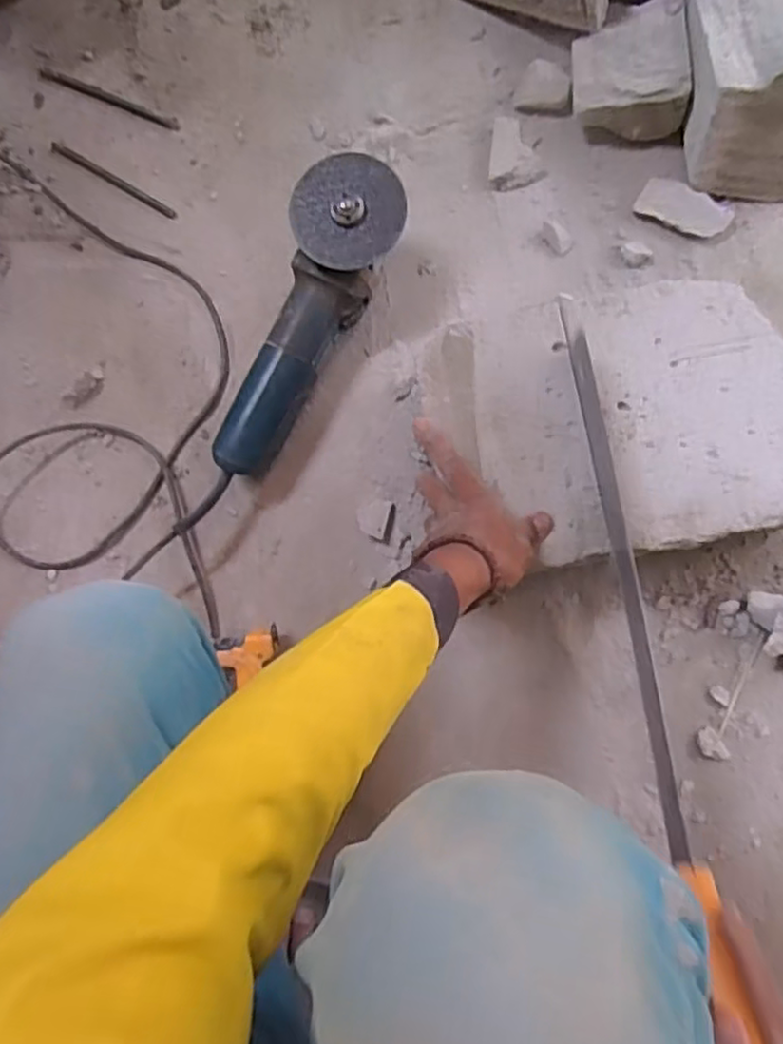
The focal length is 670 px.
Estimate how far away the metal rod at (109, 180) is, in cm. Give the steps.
Endpoints: (51, 144), (176, 216)
True size ≈ 14.4 cm
Size in pixels = √((176 - 51)² + (216 - 144)²) = 144 px
Distance = focal length · true size / size in pixels = 670 · 14.4 / 144 = 67.0 cm
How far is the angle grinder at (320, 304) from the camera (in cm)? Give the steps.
Endpoints: (361, 153), (259, 478)
True size ≈ 30.4 cm
Size in pixels = √((361 - 259)² + (478 - 153)²) = 341 px
Distance = focal length · true size / size in pixels = 670 · 30.4 / 341 = 59.7 cm
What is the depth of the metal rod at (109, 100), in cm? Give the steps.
Endpoints: (39, 69), (179, 126)
True size ≈ 15.5 cm
Size in pixels = √((179 - 39)² + (126 - 69)²) = 151 px
Distance = focal length · true size / size in pixels = 670 · 15.5 / 151 = 68.8 cm
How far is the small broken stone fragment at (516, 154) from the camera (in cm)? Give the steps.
Endpoints: (505, 116), (505, 191)
True size ≈ 7.1 cm
Size in pixels = 191 - 116 = 75 px
Distance = focal length · true size / size in pixels = 670 · 7.1 / 75 = 63.4 cm
